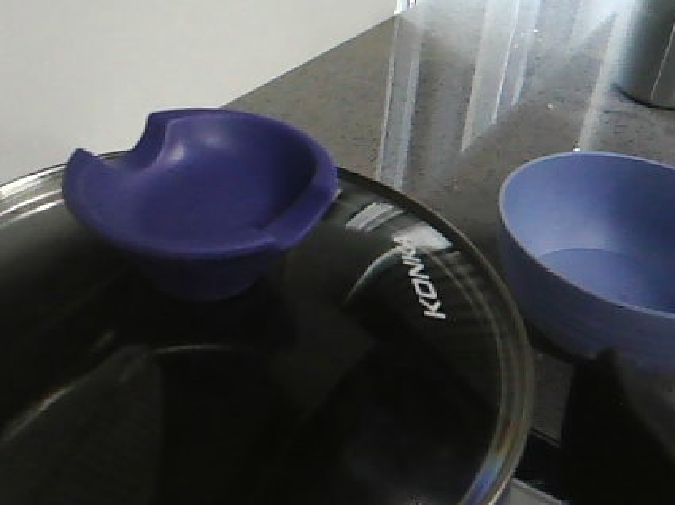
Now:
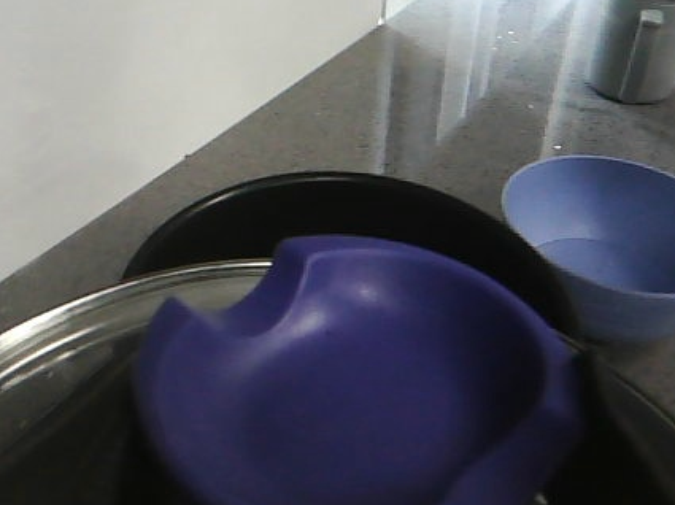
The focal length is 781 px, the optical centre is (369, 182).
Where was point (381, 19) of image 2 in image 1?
[398, 11]
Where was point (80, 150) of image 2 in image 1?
[25, 116]
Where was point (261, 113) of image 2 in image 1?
[249, 97]
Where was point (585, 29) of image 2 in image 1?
[618, 30]
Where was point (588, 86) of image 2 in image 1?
[616, 88]
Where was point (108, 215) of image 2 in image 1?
hidden
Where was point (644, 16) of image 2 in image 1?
out of view
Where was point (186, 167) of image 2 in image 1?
hidden
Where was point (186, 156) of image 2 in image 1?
hidden
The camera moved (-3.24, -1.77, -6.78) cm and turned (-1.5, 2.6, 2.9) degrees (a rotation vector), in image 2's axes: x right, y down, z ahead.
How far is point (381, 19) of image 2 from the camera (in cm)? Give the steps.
In image 1: (398, 11)
Lens distortion: small
With the camera's turn undone = (398, 11) rotated by (1.5, -2.6, -2.9) degrees = (353, -11)
Parallax in y = -11 - 19 = -30 px
Pixels from centre = -11 - 182 = -193 px
Depth = (focal length × move down - pixels from centre × move ahead) / parallax = (781 × (-1.77) - (-193) × (-6.78)) / (-30) = (-1382.37 - 1308.54) / (-30) = -2690.91 / (-30) = 89.7 cm
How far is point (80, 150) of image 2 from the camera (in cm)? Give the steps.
In image 1: (25, 116)
Lens distortion: small
With the camera's turn undone = (25, 116) rotated by (1.5, -2.6, -2.9) degrees = (-23, 113)
Parallax in x = -23 - 80 = -103 px
Pixels from centre = -23 - 369 = -392 px
Depth = (focal length × move right - pixels from centre × move ahead) / parallax = (781 × (-3.24) - (-392) × (-6.78)) / (-103) = (-2530.44 - 2657.76) / (-103) = -5188.2 / (-103) = 50.4 cm
